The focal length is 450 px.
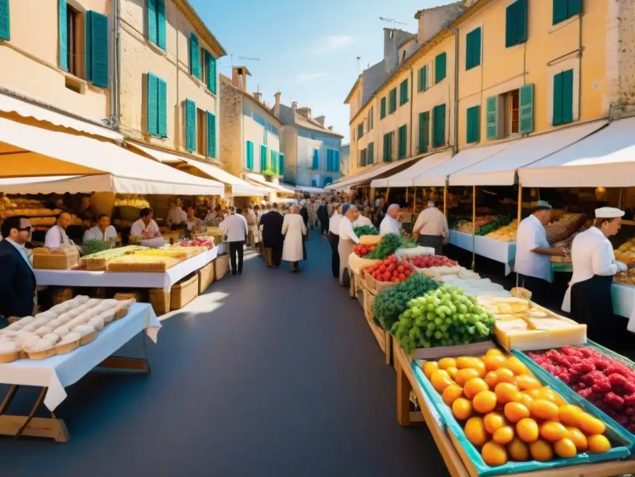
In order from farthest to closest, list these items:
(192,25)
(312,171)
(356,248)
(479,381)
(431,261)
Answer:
1. (312,171)
2. (192,25)
3. (356,248)
4. (431,261)
5. (479,381)

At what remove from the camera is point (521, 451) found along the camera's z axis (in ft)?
7.30

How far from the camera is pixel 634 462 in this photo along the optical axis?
213 cm

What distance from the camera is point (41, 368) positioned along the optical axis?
129 inches

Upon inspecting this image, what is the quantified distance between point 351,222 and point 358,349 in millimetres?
4198

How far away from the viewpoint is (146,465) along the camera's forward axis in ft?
10.6

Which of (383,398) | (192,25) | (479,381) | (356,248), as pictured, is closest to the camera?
(479,381)

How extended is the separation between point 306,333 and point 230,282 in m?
4.22

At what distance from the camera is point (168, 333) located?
249 inches

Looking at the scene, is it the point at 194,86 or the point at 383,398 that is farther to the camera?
the point at 194,86

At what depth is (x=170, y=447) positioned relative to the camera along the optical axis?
3469mm

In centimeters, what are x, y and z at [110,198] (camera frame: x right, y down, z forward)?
(-476, -92, 1041)

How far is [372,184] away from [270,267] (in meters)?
6.82

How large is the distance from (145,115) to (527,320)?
1205 centimetres

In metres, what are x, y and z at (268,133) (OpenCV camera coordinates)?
(-3.63, -7.70, 33.44)

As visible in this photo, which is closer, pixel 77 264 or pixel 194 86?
pixel 77 264

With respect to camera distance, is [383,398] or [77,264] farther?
[77,264]

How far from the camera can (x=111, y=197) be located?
1040 cm

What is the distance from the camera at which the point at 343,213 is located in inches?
438

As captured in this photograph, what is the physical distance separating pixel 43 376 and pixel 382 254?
4.95m

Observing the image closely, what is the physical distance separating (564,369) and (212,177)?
11141mm

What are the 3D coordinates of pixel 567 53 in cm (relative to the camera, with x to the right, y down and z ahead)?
(583, -430, 1058)

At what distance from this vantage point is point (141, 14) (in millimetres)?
12547
